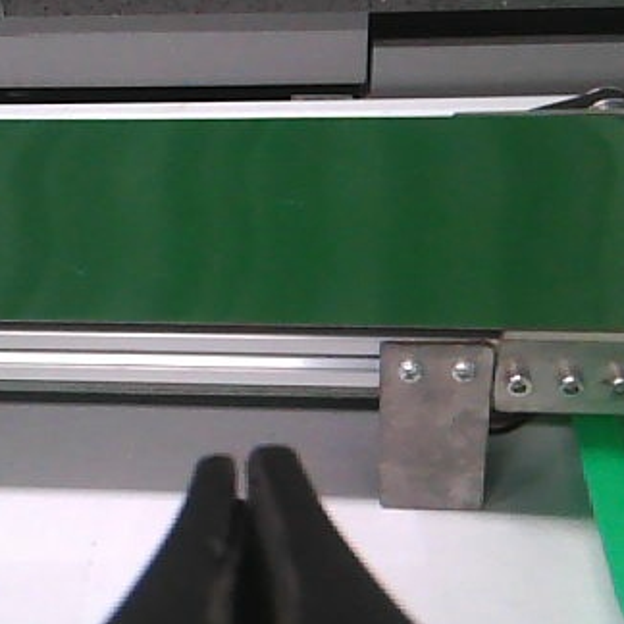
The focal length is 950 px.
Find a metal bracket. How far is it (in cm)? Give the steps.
Location: (434, 384)
Edge pixels: (382, 425), (488, 425)
Size in the image = 488 − 382 = 106 px
True size ≈ 3.3 cm
Distance from the camera = focal length × true size ÷ size in the image = 950 × 3.3 ÷ 106 = 29.6 cm
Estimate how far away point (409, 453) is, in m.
0.308
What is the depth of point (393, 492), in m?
0.319
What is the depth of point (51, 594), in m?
0.300
